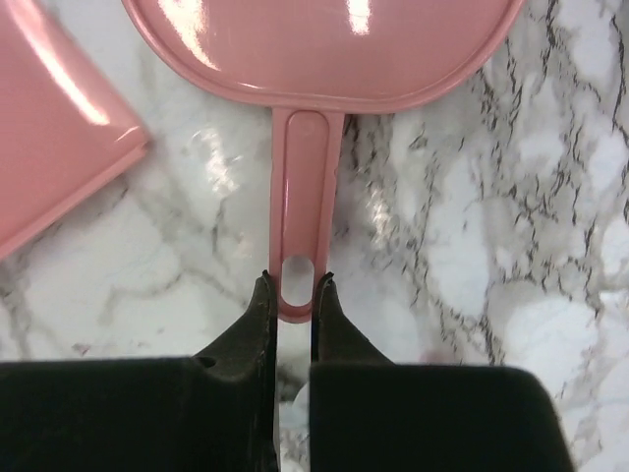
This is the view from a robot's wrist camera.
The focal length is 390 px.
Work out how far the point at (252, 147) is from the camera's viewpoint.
0.144 metres

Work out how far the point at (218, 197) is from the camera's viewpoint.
0.152 metres

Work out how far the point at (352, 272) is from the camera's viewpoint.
0.166 metres

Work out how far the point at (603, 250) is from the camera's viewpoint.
0.160 metres

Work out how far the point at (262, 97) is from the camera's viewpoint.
0.121 metres

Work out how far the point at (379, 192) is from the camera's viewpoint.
0.150 metres

